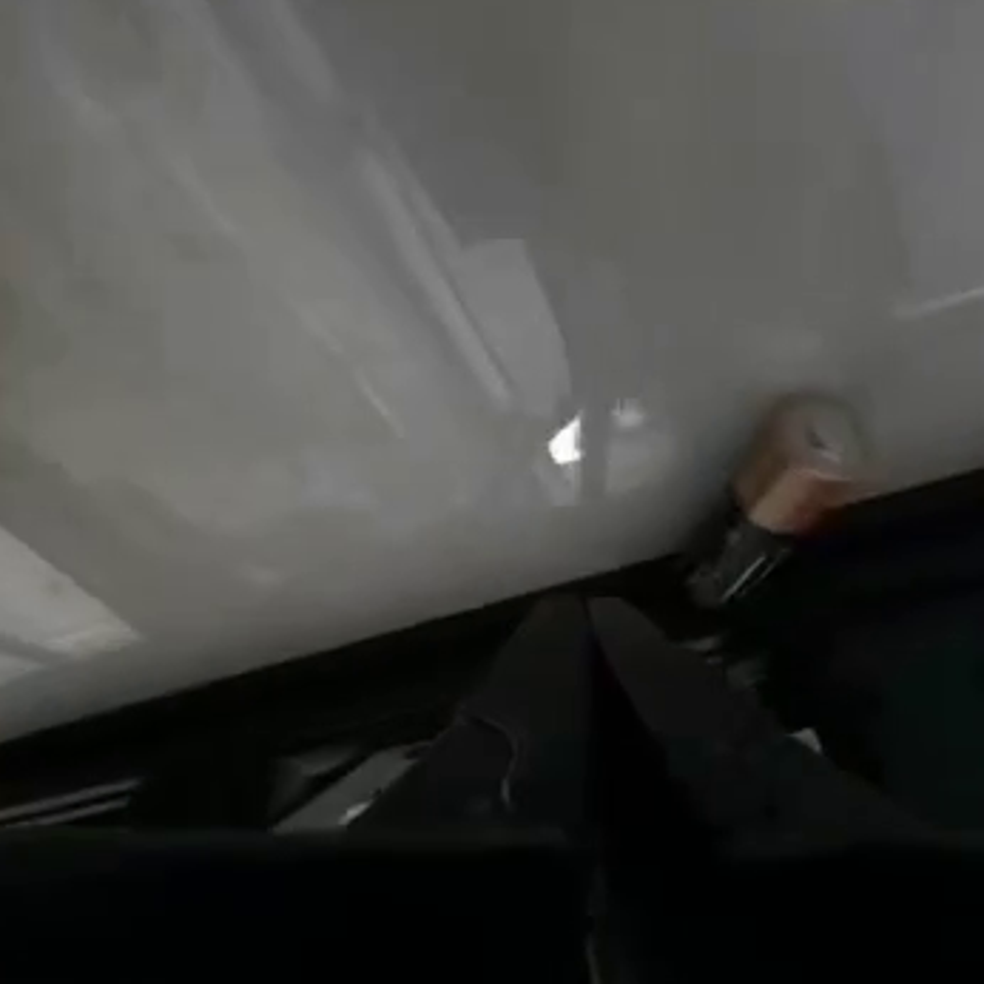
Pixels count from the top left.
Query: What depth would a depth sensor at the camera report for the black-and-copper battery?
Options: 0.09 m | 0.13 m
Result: 0.13 m
